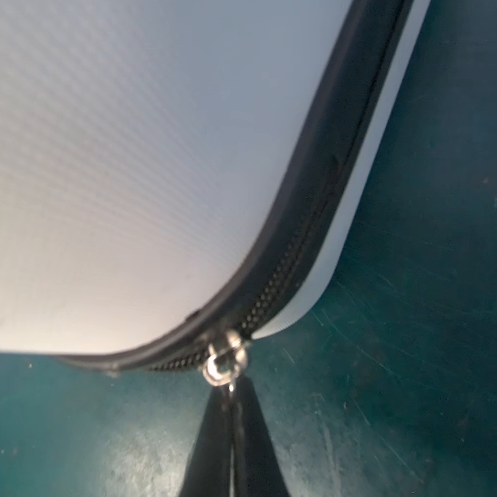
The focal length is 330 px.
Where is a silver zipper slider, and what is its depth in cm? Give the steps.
Position in the image: (227, 361)
Endpoints: (206, 379), (244, 339)
Size in the image = √((244 − 206)² + (379 − 339)²) = 55 px
Real size ≈ 1.6 cm
Distance = focal length × real size / size in the image = 330 × 1.6 / 55 = 9.6 cm
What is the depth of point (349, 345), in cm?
16.3
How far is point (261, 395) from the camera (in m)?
0.172
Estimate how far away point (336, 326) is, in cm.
16.8
